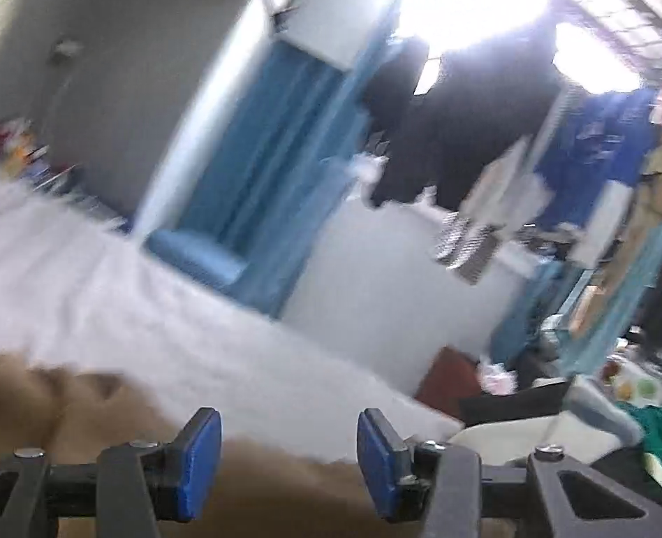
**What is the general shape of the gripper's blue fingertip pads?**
Flat and roughly rectangular

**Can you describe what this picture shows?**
A tilted, blurry view over a pale bed with brown fabric in front, a two-fingered gripper at the bottom edge, blue curtains behind, and clothes hanging under bright light.

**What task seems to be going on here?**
Possibly handling cloth or laundry on a bed

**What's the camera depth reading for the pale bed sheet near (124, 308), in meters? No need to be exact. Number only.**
0.8

